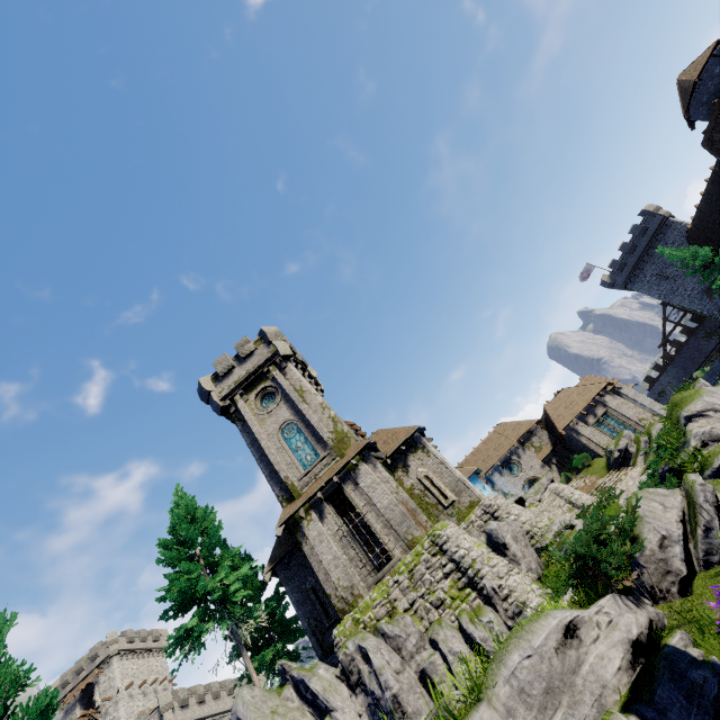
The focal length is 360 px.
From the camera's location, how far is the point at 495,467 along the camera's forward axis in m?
37.8

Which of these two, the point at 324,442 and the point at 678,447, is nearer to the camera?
the point at 678,447

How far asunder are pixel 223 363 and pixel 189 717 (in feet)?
149

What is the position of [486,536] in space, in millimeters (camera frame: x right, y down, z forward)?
(5828, 8108, 16578)

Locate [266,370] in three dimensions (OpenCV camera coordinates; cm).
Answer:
(-713, 81, 2731)

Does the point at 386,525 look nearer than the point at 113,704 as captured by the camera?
Yes

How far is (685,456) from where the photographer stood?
10.3 meters

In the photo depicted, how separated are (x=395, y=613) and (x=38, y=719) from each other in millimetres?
11730

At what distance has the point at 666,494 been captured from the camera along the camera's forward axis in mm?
9320

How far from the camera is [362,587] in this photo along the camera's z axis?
17.1m

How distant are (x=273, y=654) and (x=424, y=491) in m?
13.1

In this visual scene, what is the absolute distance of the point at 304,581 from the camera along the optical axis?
69.2 feet

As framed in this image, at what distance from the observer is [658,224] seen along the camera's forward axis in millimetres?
48906

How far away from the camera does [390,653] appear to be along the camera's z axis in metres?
13.6

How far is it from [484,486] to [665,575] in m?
28.2

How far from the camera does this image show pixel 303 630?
70.2 feet

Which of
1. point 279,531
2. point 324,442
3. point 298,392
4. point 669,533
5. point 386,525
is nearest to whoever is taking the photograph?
point 669,533

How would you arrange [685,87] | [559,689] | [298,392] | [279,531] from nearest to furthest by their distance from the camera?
1. [559,689]
2. [279,531]
3. [298,392]
4. [685,87]

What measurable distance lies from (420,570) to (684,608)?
10.6m

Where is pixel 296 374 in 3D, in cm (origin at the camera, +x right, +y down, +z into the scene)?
(-471, 104, 2670)

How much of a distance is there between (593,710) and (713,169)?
4255 centimetres

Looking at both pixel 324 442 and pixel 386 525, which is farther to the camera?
pixel 324 442

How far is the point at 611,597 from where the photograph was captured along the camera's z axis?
697 cm
